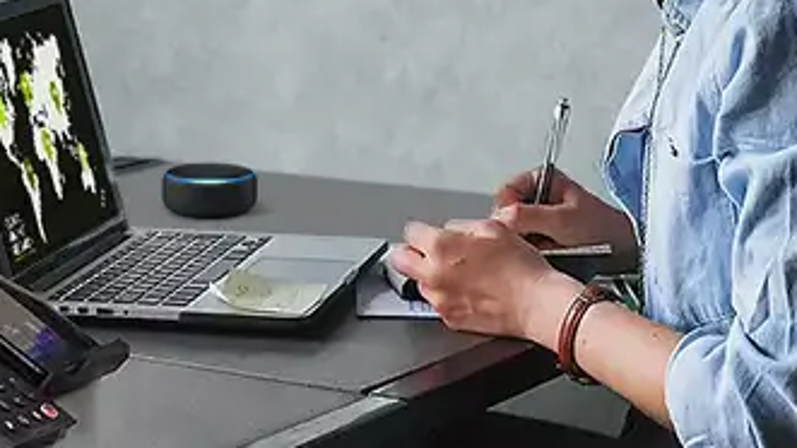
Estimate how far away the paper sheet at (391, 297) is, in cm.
197.0
